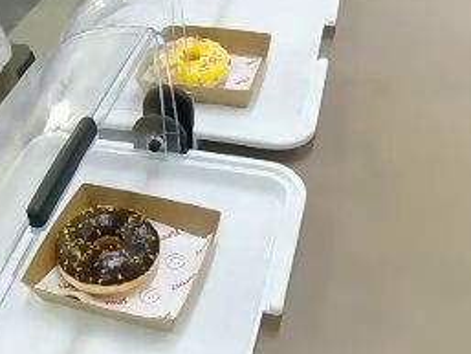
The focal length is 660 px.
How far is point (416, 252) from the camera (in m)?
0.604
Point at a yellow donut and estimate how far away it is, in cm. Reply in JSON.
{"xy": [195, 59], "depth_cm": 78.0}
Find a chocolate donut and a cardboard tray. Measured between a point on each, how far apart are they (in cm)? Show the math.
Chocolate donut: pixel (109, 246), depth ≈ 57.8 cm
Cardboard tray: pixel (195, 219), depth ≈ 61.0 cm
Offset across the image ≈ 8.0 cm
Depth offset = 61.0 − 57.8 = 3.2 cm
Straight-line distance = √(offset across the image² + depth offset²) = √(8.0² + 3.2²) = 8.6 cm
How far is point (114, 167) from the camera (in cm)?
67.1
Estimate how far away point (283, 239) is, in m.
0.591
